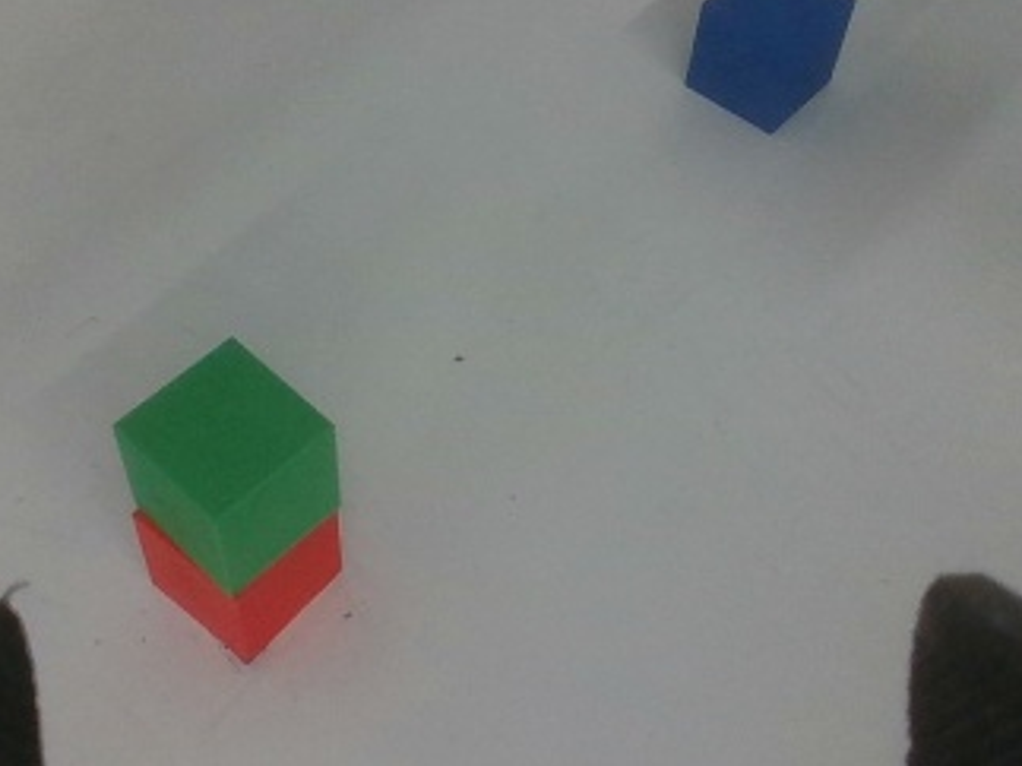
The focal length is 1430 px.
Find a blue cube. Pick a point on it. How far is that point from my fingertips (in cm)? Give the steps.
Where the fingertips would meet: pixel (484, 680), depth ≈ 11.9 cm
Blue cube: pixel (770, 39), depth ≈ 62.6 cm
Forward = object depth - fingertip depth = 62.6 - 11.9 = 50.7 cm
Right of the fingertips ≈ 14.1 cm
Down from the fingertips ≈ -15.8 cm
Straight-line distance = √(forward² + right² + down²) = √(50.7² + 14.1² + (-15.8)²) = 54.9 cm
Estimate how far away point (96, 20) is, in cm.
71.2
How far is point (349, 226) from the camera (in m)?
0.63
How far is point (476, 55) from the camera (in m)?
0.69
